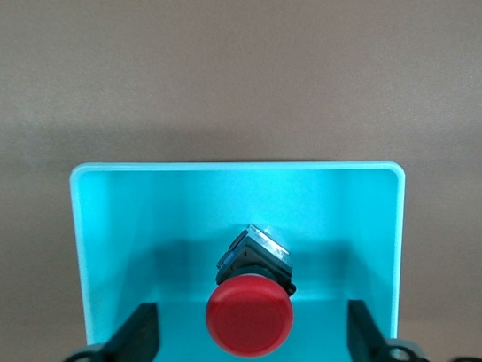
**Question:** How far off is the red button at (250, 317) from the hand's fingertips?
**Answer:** 1.0in

